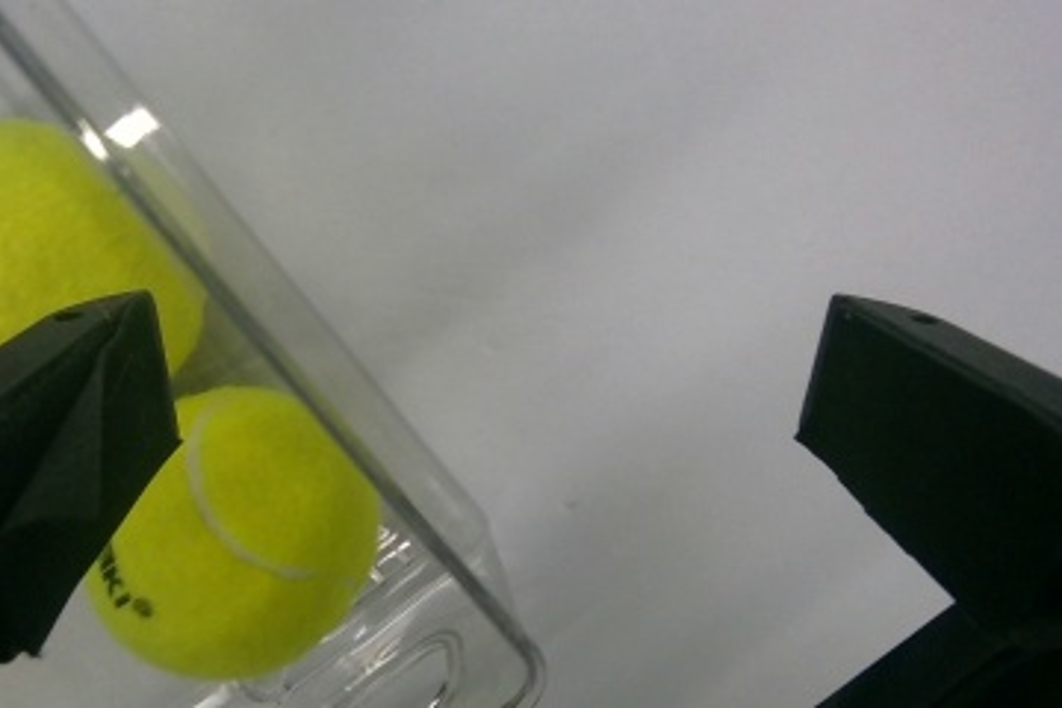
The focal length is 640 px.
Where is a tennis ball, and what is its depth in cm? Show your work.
Position in the image: (228, 573)
Opposite edges: (177, 670), (310, 417)
Apparent size = sqrt((310 - 177)^2 + (670 - 417)^2) = 286 px
True size: about 6.0 cm
Distance = focal length * true size / apparent size = 640 * 6.0 / 286 = 13.4 cm
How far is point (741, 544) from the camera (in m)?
0.205
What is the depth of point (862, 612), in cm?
21.2
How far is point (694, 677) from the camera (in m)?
0.211
